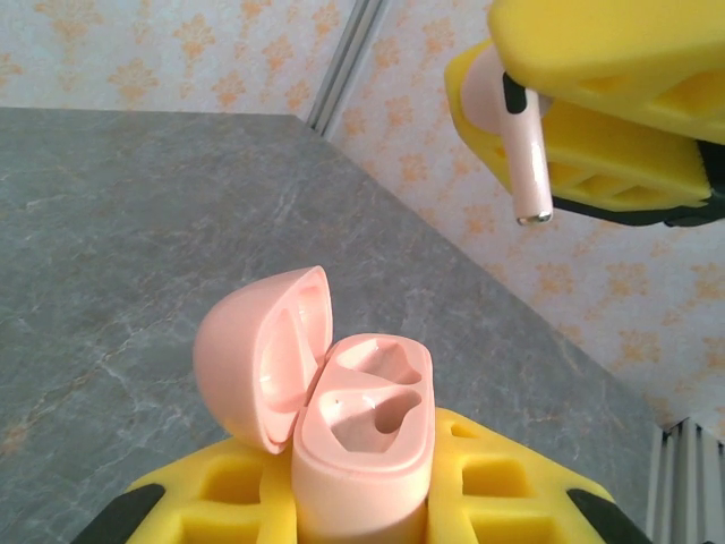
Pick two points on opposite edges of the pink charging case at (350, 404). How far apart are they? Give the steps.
Actual size ≈ 3.6 cm
Edges: (206, 404), (434, 404)
Size in pixels = 434 - 206 = 228 px
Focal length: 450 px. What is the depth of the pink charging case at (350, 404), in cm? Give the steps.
Distance = focal length * actual size / size in pixels = 450 * 3.6 / 228 = 7.1 cm
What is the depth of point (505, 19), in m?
0.067
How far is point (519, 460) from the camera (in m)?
0.068
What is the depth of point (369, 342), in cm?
9.3
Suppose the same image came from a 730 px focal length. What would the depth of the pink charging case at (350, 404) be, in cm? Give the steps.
Distance = focal length * actual size / size in pixels = 730 * 3.6 / 228 = 11.5 cm
